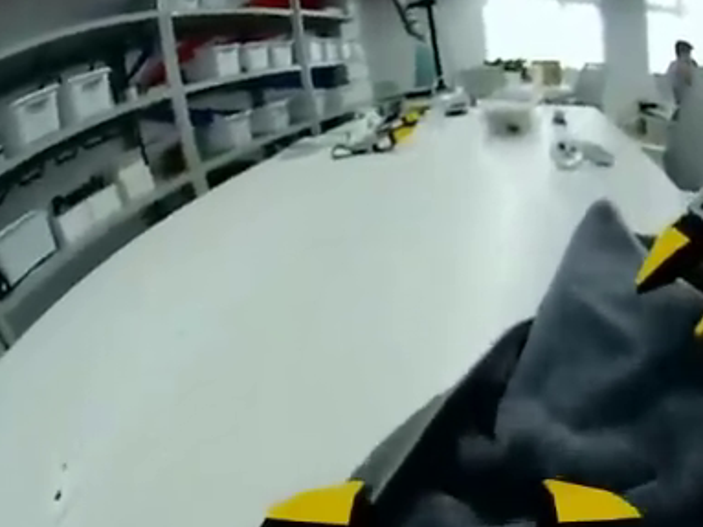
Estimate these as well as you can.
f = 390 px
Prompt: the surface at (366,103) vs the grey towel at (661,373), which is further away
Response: The surface at (366,103).

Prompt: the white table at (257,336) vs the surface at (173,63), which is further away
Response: The surface at (173,63).

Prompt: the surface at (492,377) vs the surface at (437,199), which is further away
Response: The surface at (437,199).

